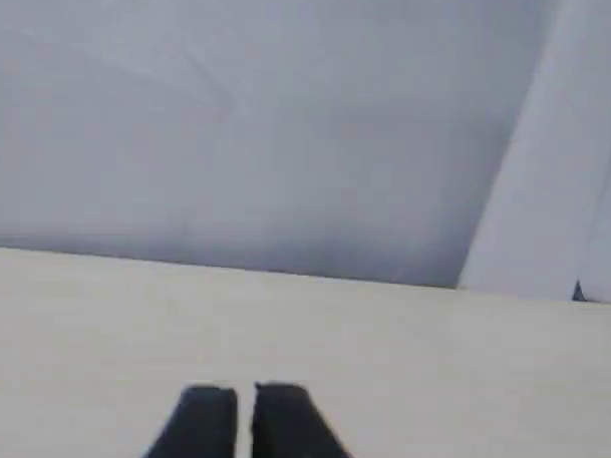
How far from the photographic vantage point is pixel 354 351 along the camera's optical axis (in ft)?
2.127

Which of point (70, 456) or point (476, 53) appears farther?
point (476, 53)

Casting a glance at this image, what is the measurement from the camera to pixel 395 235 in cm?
78.7

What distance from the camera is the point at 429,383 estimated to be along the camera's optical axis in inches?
24.53

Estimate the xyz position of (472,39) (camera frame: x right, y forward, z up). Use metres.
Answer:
(0.130, 0.724, 0.149)

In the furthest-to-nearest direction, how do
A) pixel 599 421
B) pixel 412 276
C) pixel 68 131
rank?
1. pixel 412 276
2. pixel 68 131
3. pixel 599 421

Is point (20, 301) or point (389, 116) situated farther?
point (389, 116)

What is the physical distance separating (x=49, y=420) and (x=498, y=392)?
30.6 centimetres

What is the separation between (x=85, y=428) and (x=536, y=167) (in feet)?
1.479

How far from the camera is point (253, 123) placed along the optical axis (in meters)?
0.724

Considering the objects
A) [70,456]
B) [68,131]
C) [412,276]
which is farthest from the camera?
[412,276]

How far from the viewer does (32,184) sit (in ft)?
2.329

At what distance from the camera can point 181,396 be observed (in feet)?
1.791

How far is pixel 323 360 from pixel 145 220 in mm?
210

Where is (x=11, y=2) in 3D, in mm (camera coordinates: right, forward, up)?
(-216, 651, 167)

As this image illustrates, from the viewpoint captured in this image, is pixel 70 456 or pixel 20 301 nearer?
pixel 70 456

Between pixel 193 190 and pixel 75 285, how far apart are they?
130mm

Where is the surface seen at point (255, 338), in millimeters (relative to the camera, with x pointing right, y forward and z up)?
(-36, 640, -78)

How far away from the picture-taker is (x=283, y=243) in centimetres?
77.3

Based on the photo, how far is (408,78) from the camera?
0.730 metres

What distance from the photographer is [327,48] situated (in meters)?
0.710

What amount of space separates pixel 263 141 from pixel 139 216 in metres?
0.120

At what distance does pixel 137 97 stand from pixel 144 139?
0.035 meters
